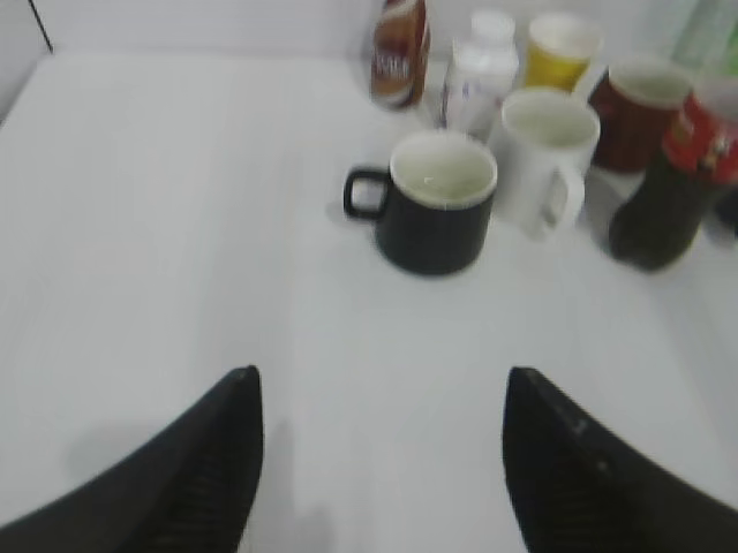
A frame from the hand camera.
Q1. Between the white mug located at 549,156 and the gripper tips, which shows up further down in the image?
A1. The gripper tips

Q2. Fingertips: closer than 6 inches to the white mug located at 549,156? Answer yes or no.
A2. No

